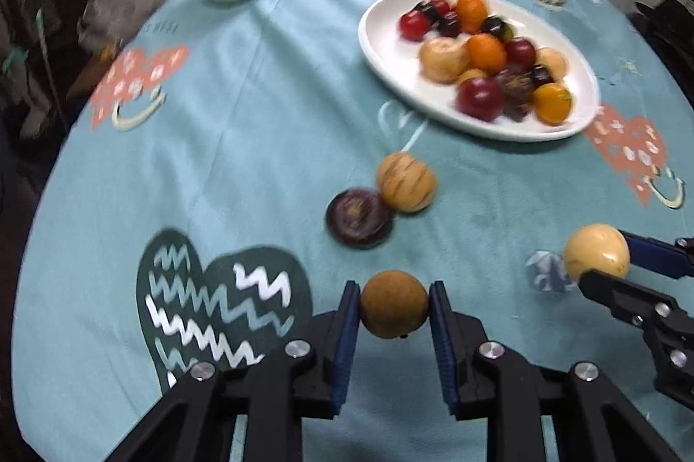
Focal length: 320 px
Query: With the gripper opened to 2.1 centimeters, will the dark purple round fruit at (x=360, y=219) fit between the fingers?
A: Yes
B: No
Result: B
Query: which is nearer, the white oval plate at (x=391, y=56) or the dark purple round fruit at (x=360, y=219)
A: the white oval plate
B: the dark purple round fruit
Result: B
